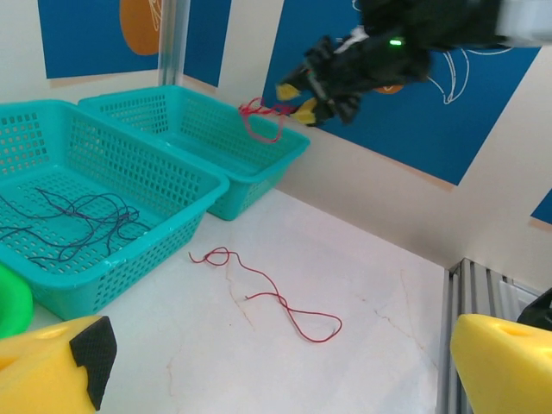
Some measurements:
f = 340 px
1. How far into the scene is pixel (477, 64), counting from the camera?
0.523 m
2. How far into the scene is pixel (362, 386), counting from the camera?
0.368 m
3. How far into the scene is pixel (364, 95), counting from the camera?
0.615 m
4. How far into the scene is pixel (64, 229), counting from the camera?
0.447 m
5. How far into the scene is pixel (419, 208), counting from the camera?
0.648 m
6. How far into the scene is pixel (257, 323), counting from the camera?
0.404 m
